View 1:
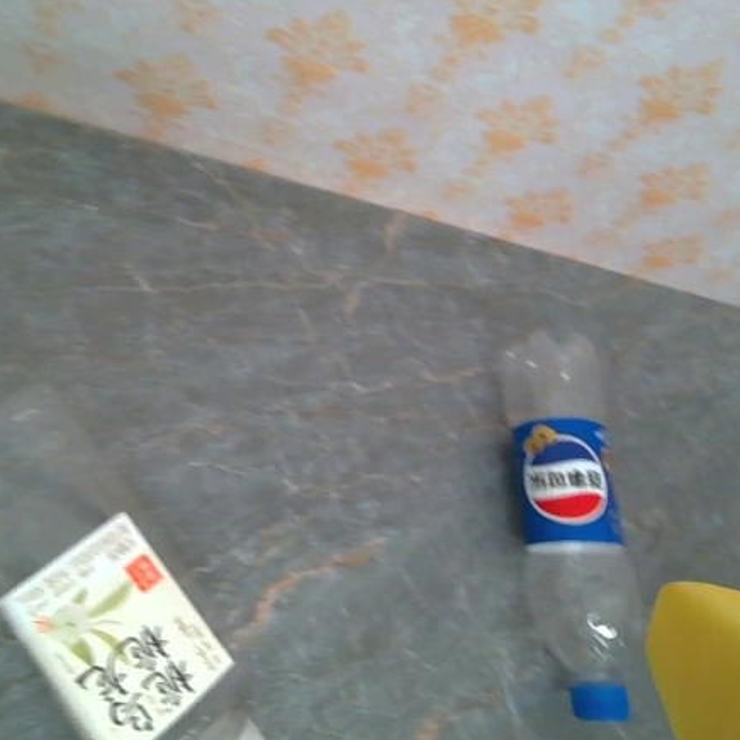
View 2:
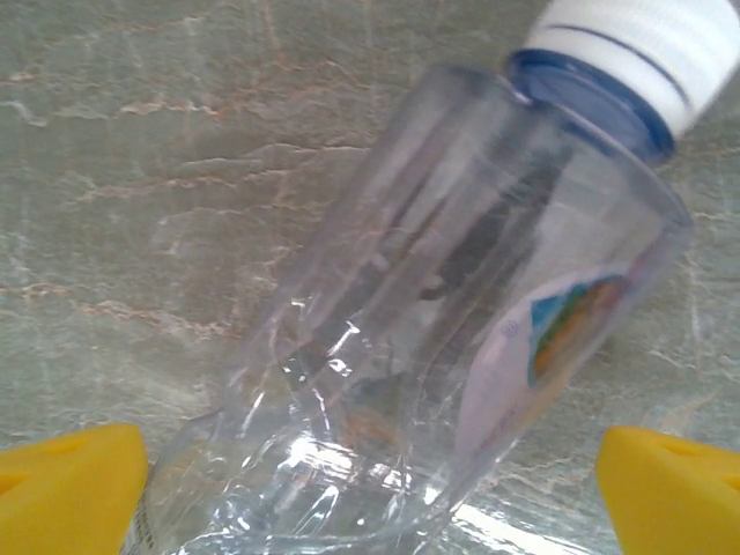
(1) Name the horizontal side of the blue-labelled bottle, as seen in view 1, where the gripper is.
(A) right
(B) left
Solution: B
